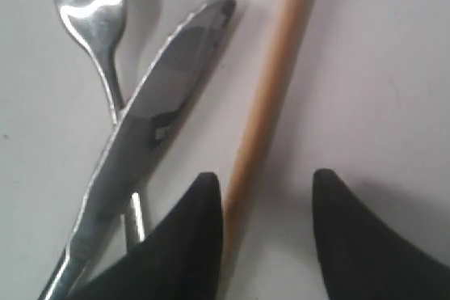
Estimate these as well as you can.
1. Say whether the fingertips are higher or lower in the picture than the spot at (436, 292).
higher
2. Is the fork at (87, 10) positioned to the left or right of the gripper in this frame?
left
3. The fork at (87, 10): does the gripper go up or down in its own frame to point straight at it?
up
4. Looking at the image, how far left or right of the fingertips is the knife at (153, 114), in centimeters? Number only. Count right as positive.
-3.5
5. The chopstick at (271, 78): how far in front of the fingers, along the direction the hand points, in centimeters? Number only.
2.7
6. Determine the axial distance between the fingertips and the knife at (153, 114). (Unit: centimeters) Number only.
2.7
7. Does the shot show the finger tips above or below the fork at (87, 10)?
below
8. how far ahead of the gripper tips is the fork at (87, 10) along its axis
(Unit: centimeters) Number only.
4.1
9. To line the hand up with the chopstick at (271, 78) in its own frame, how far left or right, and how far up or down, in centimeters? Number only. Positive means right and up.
0.6, 3.8
